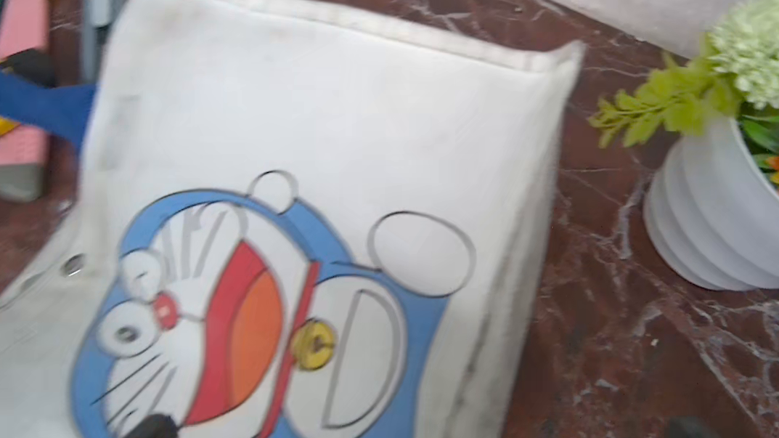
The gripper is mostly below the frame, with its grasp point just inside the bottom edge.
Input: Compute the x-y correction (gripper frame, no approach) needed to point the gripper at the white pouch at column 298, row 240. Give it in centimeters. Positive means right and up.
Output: (-5.7, -4.9)
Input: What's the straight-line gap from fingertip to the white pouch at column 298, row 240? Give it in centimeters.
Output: 15.0
